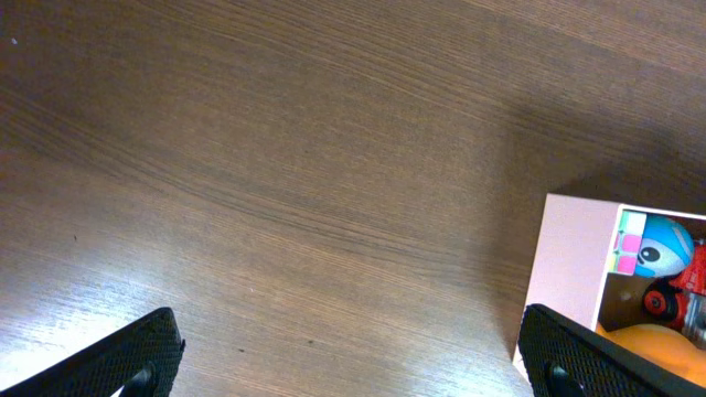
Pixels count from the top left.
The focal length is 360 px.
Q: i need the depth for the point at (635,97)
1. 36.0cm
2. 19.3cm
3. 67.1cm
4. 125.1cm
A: 1
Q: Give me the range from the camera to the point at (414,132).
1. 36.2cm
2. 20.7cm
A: 1
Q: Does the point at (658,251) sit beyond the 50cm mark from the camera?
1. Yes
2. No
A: 2
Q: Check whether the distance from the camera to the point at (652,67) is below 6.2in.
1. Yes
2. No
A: 2
